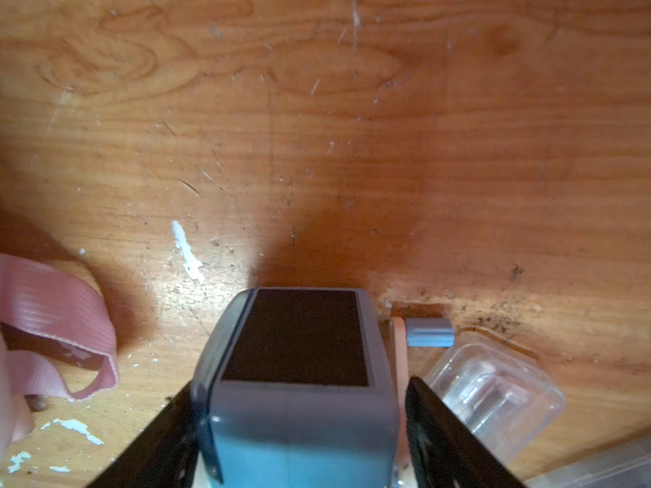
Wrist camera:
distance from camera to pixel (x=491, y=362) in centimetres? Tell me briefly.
Close to 12.6 cm.
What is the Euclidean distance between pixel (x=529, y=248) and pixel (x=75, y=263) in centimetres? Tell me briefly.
Approximately 19.6 cm.
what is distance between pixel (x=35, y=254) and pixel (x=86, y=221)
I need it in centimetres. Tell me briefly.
About 3.4 cm.
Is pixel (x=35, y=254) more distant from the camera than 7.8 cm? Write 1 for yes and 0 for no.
1
